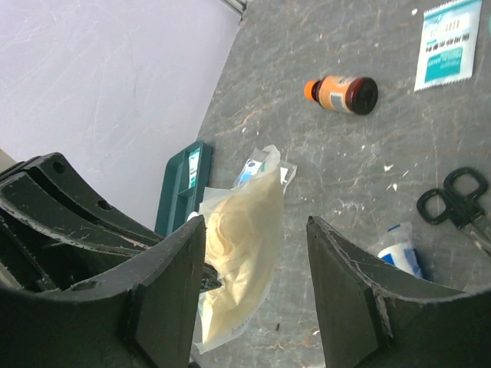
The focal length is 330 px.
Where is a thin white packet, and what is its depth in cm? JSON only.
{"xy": [451, 21], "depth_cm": 35.8}
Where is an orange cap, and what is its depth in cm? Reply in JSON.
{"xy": [311, 82], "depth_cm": 45.3}
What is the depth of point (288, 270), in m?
0.426
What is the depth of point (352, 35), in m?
0.473
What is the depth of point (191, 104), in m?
0.823
